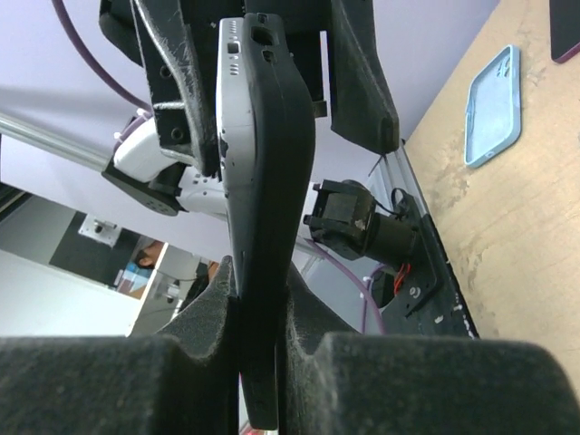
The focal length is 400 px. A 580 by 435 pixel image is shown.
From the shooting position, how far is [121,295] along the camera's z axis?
300.8 cm

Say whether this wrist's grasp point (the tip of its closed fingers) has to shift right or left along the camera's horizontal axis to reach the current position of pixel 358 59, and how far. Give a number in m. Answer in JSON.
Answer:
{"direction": "right", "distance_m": 0.039}

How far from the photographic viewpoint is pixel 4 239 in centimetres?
303.4

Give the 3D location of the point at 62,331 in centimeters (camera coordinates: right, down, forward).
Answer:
(-161.7, 80.6, 265.5)

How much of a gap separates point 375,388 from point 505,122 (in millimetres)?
503

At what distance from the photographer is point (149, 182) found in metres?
0.520

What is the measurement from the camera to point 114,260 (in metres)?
1.241

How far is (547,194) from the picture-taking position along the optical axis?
36.9 centimetres

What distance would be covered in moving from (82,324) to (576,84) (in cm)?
308.8

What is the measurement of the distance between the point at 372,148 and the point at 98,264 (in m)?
1.257

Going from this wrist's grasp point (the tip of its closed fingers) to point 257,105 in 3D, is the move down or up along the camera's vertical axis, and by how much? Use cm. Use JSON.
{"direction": "up", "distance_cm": 4.1}

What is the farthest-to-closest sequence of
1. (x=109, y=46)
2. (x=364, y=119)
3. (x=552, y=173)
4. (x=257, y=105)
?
(x=109, y=46) → (x=552, y=173) → (x=364, y=119) → (x=257, y=105)

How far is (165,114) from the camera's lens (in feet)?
0.627

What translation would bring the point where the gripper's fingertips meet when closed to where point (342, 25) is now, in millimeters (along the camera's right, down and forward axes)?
(34, -101, 24)

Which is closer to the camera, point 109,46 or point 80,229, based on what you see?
point 109,46

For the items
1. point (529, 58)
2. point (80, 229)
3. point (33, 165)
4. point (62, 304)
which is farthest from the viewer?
point (62, 304)

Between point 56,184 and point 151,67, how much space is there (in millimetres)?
1082

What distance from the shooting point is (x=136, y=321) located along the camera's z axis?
4.208 feet

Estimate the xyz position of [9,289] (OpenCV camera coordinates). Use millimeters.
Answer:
(-2053, 526, 2713)

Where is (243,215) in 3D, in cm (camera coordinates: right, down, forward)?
(-1.1, 0.0, 8.8)

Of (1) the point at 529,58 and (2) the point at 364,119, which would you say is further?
(1) the point at 529,58

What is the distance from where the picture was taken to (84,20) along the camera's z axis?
66.6 centimetres

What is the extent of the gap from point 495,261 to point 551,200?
76mm

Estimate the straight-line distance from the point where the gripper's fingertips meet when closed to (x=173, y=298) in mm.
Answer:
1277

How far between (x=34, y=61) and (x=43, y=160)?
394 millimetres

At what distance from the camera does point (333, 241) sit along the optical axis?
498 mm
